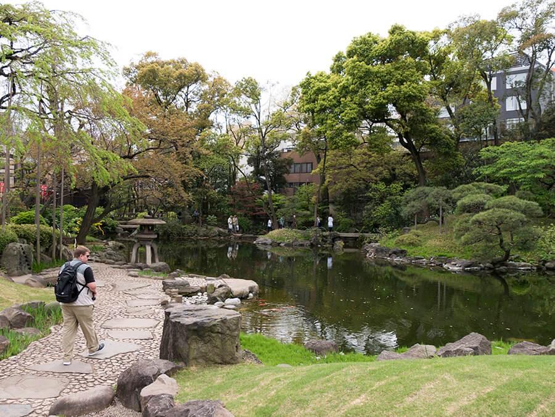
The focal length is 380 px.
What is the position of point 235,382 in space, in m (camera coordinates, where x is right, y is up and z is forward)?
(-0.40, -1.65, 3.62)

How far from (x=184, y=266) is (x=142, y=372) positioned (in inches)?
451

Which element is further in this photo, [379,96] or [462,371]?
[379,96]

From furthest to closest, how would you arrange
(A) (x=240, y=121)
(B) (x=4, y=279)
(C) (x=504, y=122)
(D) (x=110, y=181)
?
1. (A) (x=240, y=121)
2. (C) (x=504, y=122)
3. (D) (x=110, y=181)
4. (B) (x=4, y=279)

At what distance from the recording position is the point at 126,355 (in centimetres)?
468

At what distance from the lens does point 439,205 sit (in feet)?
58.2

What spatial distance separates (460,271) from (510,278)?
184 cm

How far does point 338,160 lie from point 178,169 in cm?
1392

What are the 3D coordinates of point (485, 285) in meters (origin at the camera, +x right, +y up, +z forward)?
(6.44, -2.38, 11.84)

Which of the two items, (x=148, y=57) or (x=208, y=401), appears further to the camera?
(x=148, y=57)

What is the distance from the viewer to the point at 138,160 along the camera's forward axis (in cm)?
1452

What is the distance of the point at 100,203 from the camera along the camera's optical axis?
89.8 feet

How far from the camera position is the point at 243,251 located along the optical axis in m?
20.6

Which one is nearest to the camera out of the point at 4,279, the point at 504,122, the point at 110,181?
the point at 4,279

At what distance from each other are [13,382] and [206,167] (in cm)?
2443

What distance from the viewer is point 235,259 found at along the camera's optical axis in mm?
17453

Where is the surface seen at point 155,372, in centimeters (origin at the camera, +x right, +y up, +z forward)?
(-114, -154, 358)

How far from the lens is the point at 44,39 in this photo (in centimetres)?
732

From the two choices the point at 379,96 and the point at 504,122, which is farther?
the point at 504,122

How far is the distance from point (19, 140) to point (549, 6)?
23333mm

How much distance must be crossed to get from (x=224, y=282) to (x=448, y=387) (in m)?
8.08

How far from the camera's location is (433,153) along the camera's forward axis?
969 inches

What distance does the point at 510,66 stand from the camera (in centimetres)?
2041
